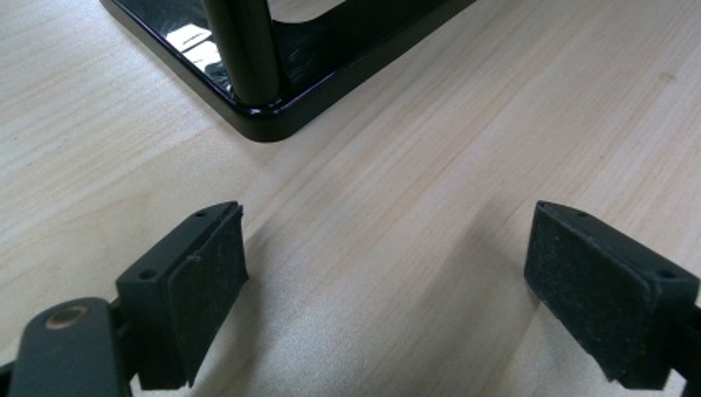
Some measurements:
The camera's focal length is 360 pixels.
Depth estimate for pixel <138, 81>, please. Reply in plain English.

The range from the camera to pixel <138, 81> is 0.137 metres.

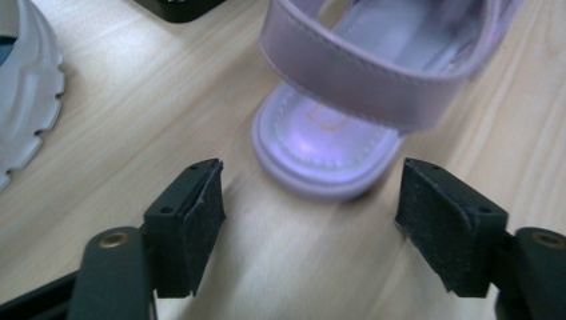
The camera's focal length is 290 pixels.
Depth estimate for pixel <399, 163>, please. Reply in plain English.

The range from the camera to pixel <399, 163> is 0.120 metres.

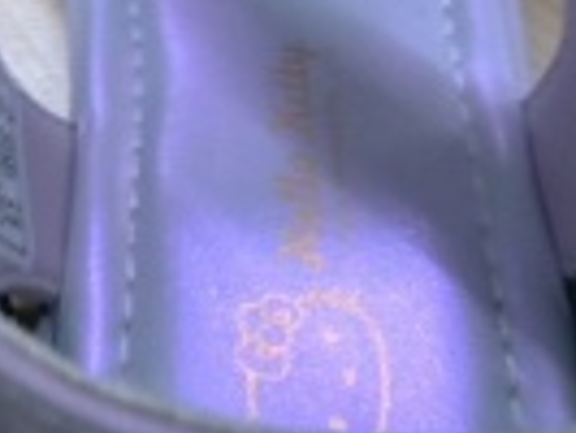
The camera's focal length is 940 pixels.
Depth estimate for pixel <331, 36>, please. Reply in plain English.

The range from the camera to pixel <331, 36> is 0.104 metres.

